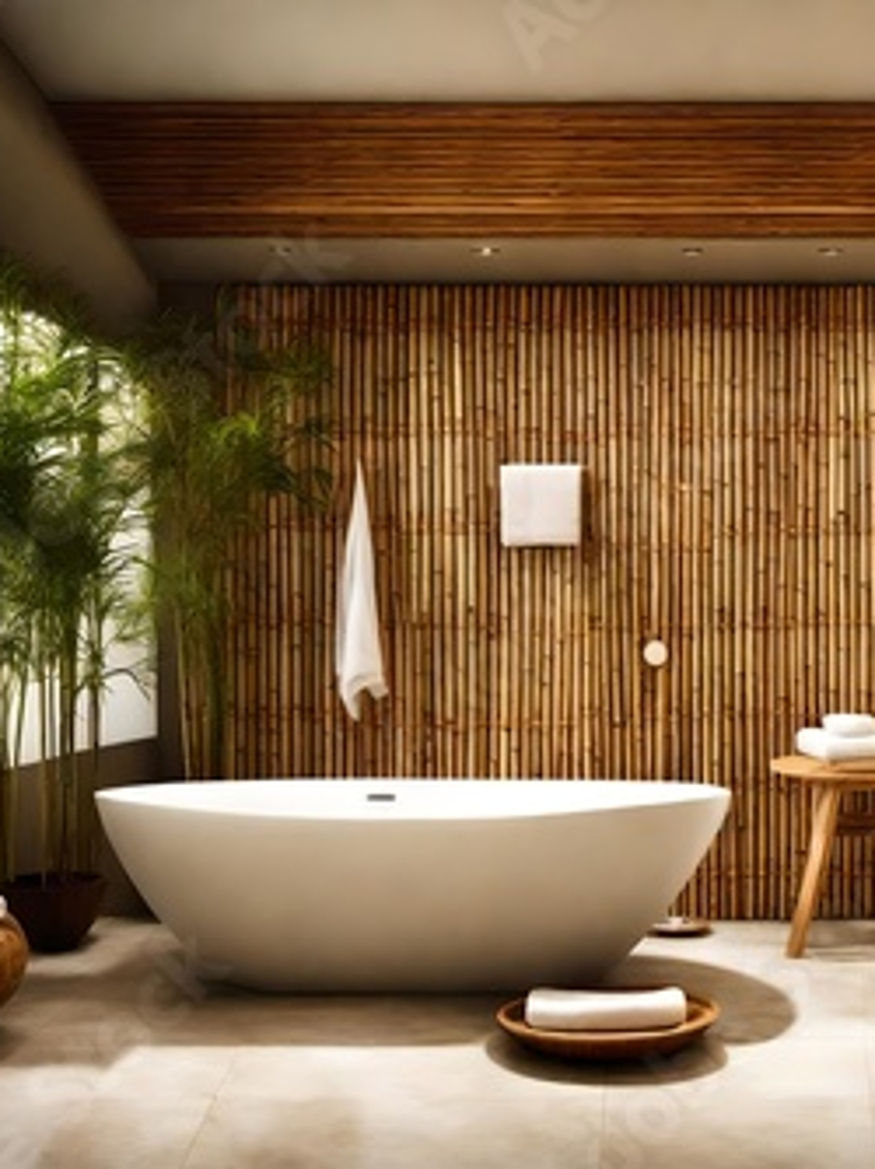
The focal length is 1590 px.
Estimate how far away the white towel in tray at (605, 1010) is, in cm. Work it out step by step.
Endpoints: (524, 1010), (687, 1009)
True size: about 37.3 cm
Size in pixels = sqrt((687 - 524)^2 + (1010 - 1009)^2) = 163 px
Depth = focal length * true size / size in pixels = 1590 * 37.3 / 163 = 363.8 cm
